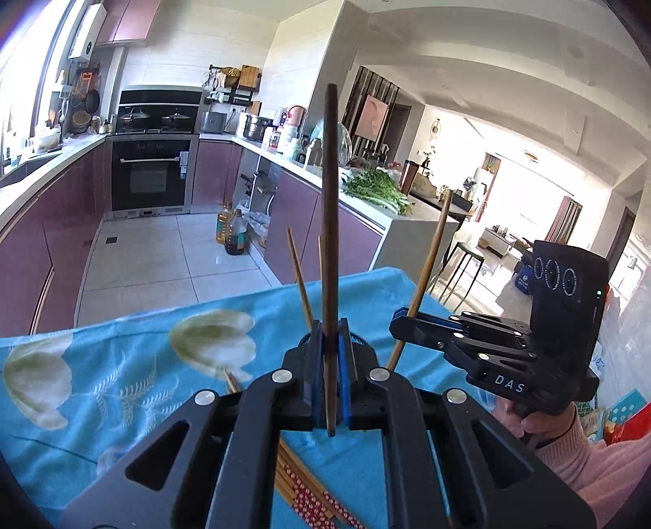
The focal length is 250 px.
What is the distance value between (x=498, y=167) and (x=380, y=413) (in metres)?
6.804

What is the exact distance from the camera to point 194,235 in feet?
6.206

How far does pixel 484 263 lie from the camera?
12.383ft

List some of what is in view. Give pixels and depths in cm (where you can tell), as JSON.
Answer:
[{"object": "dark brown chopstick", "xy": [330, 195], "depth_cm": 9.7}, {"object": "stool", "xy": [470, 251], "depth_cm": 218.0}, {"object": "blue flowered tablecloth", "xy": [121, 366]}]

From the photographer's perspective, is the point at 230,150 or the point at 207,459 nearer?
the point at 207,459

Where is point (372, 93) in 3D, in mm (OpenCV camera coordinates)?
(687, -2622, 3201)

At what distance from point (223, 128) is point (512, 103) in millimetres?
3647

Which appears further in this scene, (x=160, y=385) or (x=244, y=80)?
(x=244, y=80)

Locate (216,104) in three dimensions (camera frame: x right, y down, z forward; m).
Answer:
(-1.197, -1.695, 2.105)

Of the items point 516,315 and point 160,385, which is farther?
point 516,315

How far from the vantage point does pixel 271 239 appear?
61.88 inches

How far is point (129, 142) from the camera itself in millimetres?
1428

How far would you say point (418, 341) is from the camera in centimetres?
16.4

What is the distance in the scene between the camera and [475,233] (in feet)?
15.836

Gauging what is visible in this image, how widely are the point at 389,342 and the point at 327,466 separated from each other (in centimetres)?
25.0

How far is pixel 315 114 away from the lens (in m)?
1.669

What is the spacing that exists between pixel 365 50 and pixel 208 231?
2.812 metres

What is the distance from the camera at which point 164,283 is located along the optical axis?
1.333 metres
